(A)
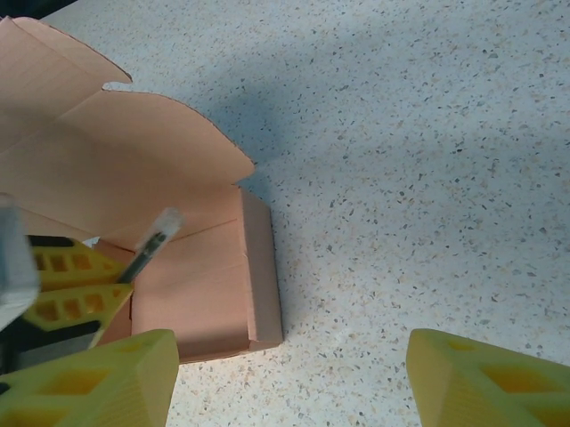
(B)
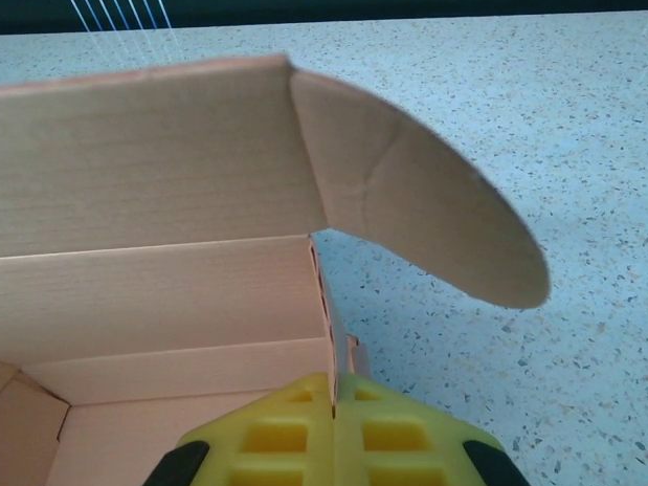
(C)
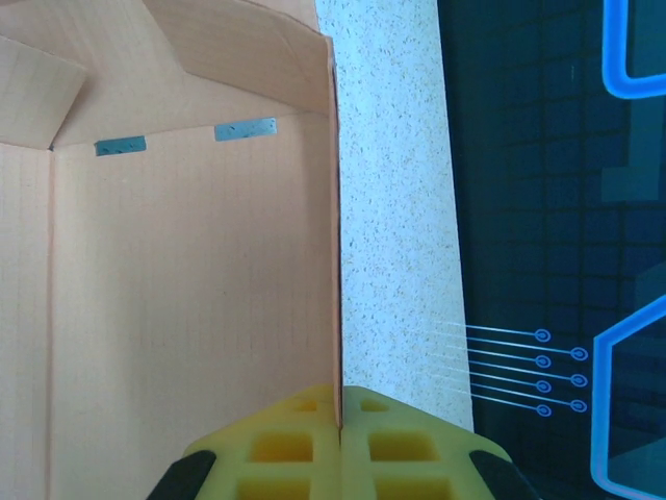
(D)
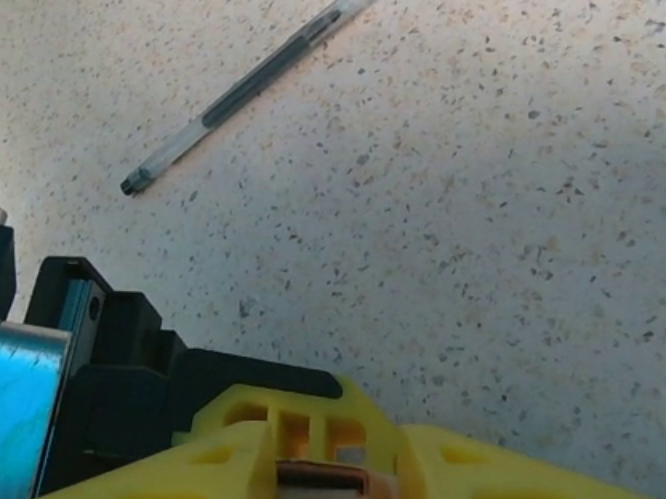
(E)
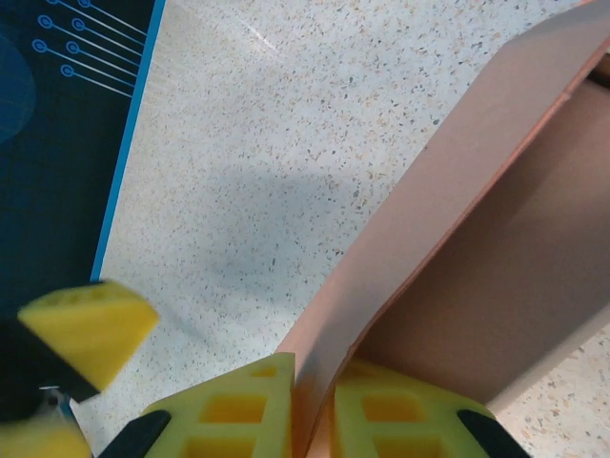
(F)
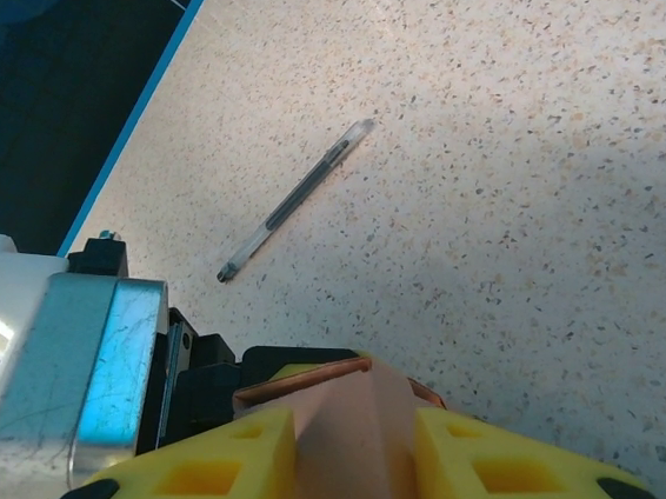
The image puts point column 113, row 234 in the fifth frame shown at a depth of 55.1 centimetres.
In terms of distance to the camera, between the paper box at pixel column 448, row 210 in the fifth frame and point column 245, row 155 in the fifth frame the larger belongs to point column 245, row 155 in the fifth frame.
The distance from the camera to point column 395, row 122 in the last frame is 26.4 centimetres.
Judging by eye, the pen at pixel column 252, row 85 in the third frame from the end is 26.8 centimetres from the camera.
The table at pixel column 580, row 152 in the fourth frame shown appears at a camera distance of 18.9 centimetres.
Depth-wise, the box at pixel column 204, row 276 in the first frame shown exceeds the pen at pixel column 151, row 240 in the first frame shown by 7.7 centimetres.
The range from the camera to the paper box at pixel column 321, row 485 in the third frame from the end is 9.9 centimetres.
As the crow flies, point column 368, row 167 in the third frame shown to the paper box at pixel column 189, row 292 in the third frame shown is 21.3 centimetres.
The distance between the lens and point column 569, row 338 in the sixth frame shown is 16.3 centimetres.
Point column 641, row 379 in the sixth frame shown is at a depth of 14.4 centimetres.
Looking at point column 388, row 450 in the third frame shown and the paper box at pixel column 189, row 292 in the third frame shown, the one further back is the paper box at pixel column 189, row 292 in the third frame shown.
